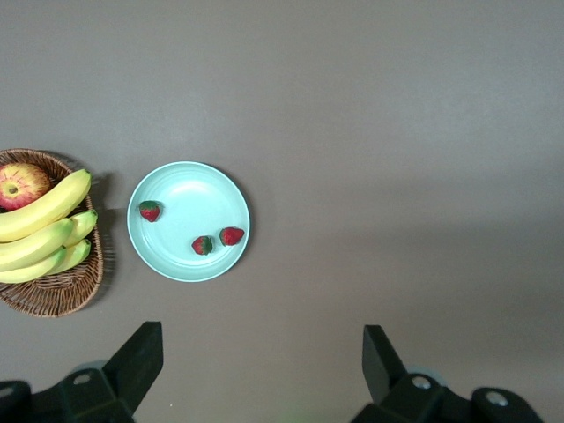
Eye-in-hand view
If you stretched a string from the brown wicker basket near (54, 296) straight to the plate near (189, 189), how long would it be?
Answer: Around 0.303 metres, point to point.
how far pixel (149, 144) from pixel (368, 126)
Answer: About 0.357 metres apart.
Camera distance of pixel (248, 172)?
Answer: The camera is 0.563 metres from pixel (248, 172).
Not the pixel distance, the real one: how far is pixel (248, 172) from pixel (386, 286)?
Answer: About 0.309 metres.
